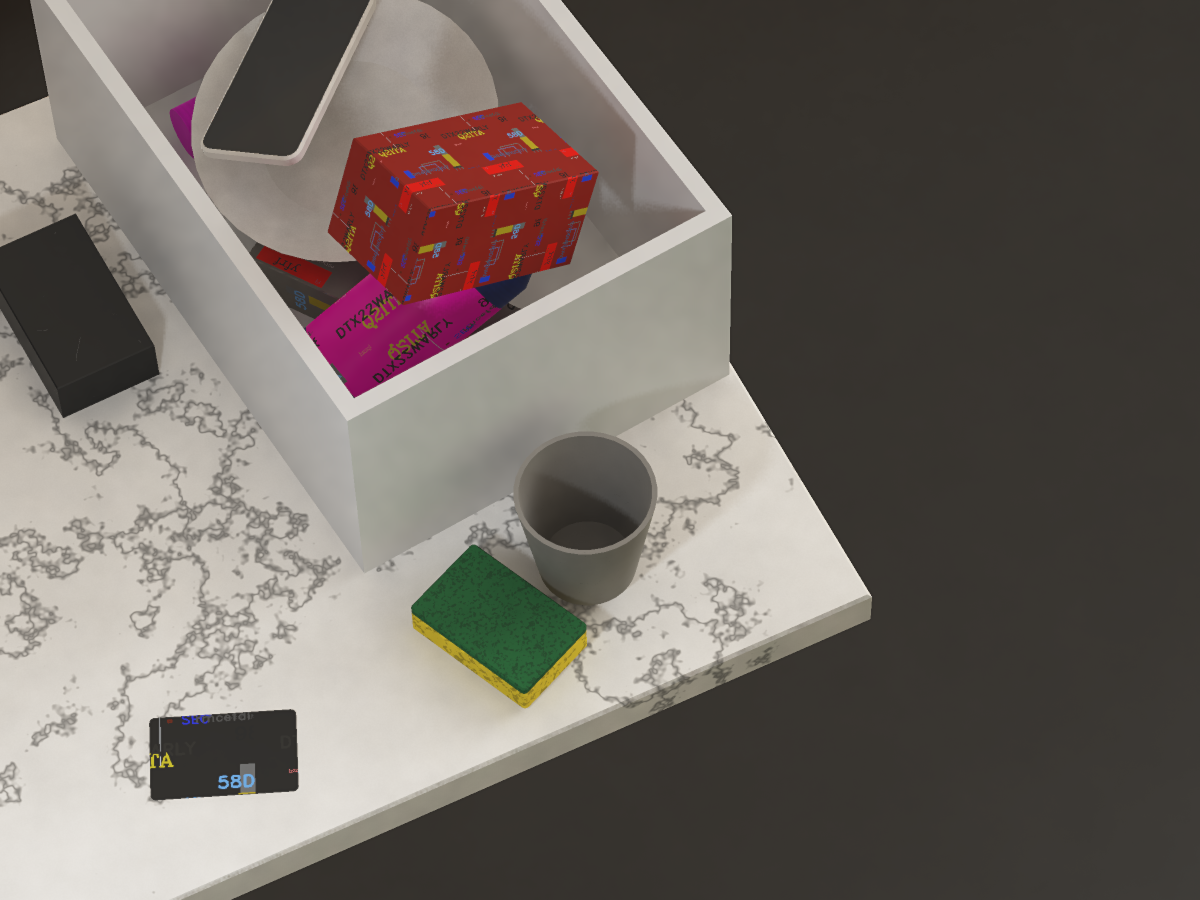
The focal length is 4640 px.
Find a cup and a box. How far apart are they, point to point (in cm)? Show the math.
Cup: at (586, 513), depth: about 277.2 cm
Box: at (72, 317), depth: about 282.5 cm
Difference across the image: about 33.5 cm
Depth difference = 282.5 - 277.2 = 5.3 cm
Straight-line distance = sqrt(difference across the image^2 + depth difference^2) = sqrt(33.5^2 + 5.3^2) = 33.9 cm
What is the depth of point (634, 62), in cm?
405.3
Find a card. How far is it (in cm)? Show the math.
Pixel: (223, 754)
Edge pixels: (150, 759), (296, 750)
Span in pixels = sqrt((296 - 150)^2 + (759 - 750)^2) = 146 px
Real span: about 8.5 cm
Depth = focal length * real span / span in pixels = 4640 * 8.5 / 146 = 270.1 cm
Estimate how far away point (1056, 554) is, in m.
3.783
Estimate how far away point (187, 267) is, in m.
2.789
